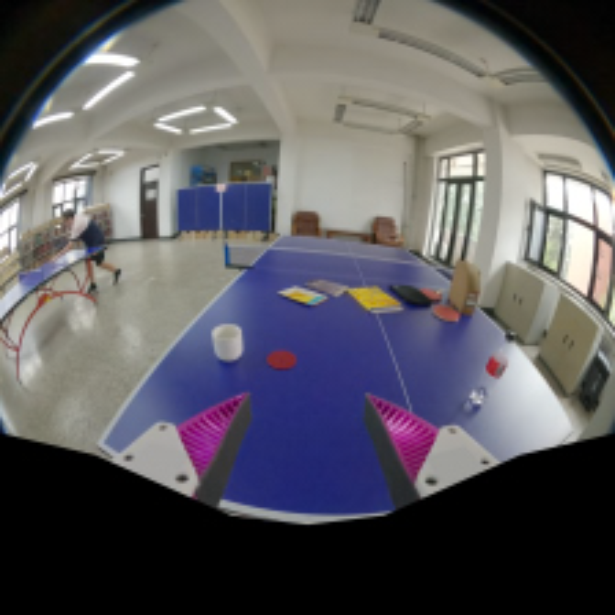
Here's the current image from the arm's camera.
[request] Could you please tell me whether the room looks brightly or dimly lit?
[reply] The room looks brightly lit.
[request] For the spot at (179, 221) and the spot at (130, 344), whose distance to the camera is larger?
[reply] spot at (179, 221)
[request] Given the spot at (391, 399) and the flat red disc seen at (278, 358), return the one closer to the camera.
[reply] spot at (391, 399)
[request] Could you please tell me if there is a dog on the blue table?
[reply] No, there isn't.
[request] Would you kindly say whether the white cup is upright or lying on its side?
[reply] The white cup is standing upright.
[request] The spot at (404, 127) and the spot at (352, 366): which one is nearer to the camera?
[reply] spot at (352, 366)
[request] From the camera's point of view, is the white cup seen at (229, 344) or the spot at (171, 328) farther away?
[reply] spot at (171, 328)
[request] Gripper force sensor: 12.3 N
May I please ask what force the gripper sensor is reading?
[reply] The gripper force sensor reads 12.3 N.
